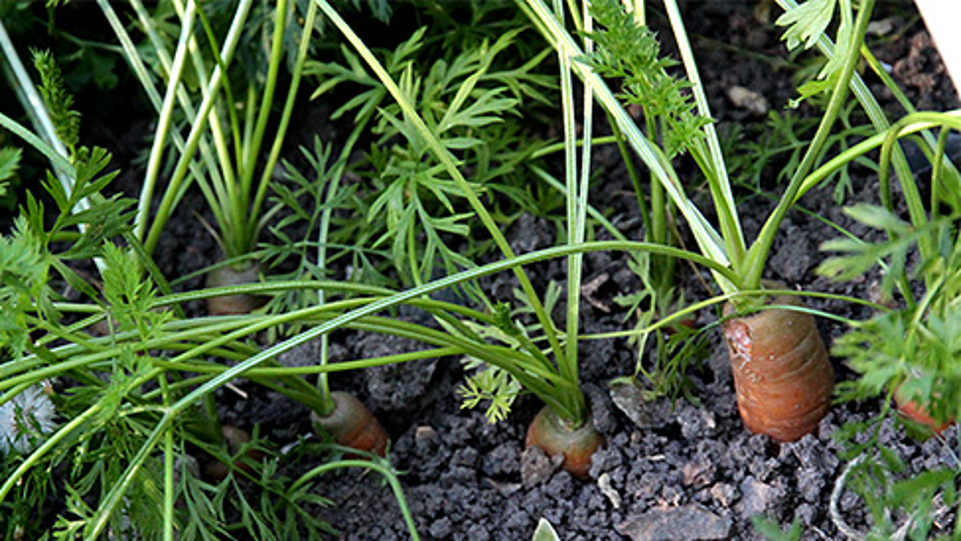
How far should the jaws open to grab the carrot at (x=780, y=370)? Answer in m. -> It's about 0.036 m across.
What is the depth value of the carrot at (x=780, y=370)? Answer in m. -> The camera is 0.648 m from the carrot at (x=780, y=370).
